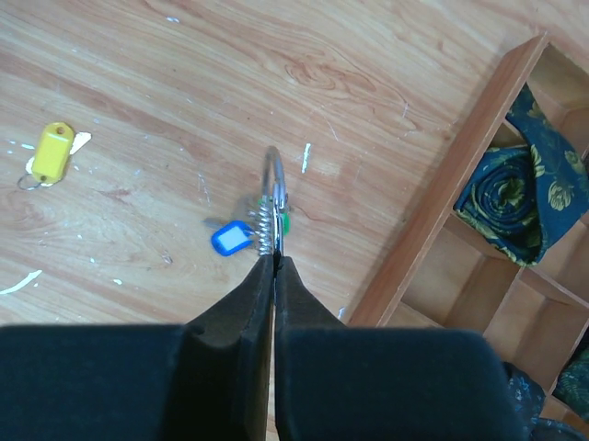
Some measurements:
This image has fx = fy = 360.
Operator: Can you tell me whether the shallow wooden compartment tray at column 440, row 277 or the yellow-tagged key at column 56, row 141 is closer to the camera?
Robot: the yellow-tagged key
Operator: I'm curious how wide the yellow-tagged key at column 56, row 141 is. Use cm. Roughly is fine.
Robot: about 2cm
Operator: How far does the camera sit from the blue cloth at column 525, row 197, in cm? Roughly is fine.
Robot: about 31cm
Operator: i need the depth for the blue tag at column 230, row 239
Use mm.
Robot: about 276mm
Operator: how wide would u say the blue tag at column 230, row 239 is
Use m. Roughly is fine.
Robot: about 0.02m
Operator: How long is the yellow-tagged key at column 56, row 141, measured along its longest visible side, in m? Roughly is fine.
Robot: about 0.05m
